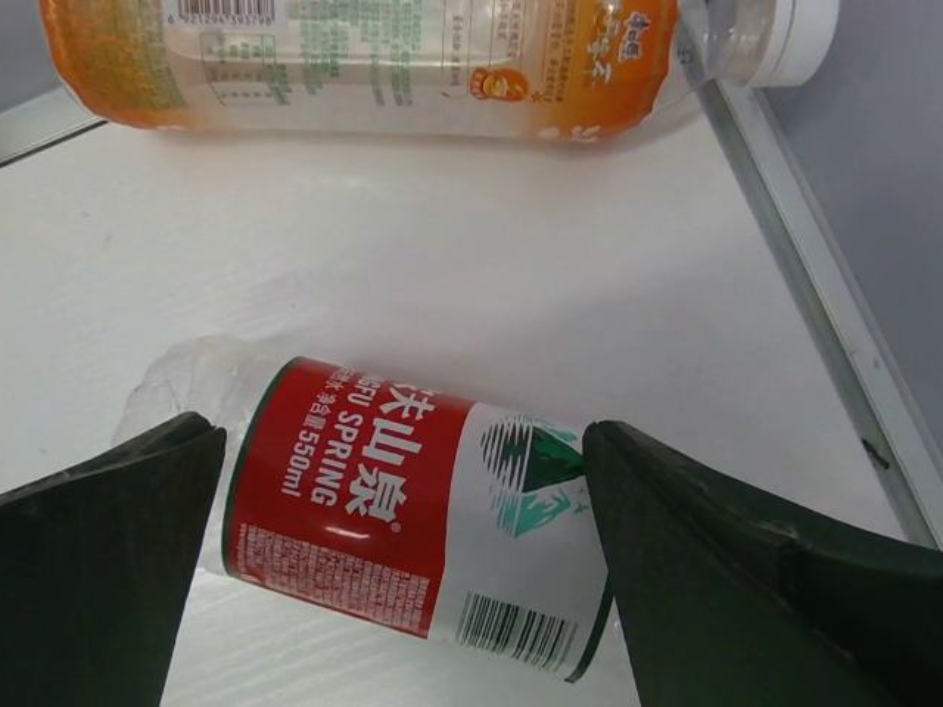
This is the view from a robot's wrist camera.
From the wrist camera view, how far is the white bottle cap at column 790, row 47 from the fingertips?
Answer:
15.0 cm
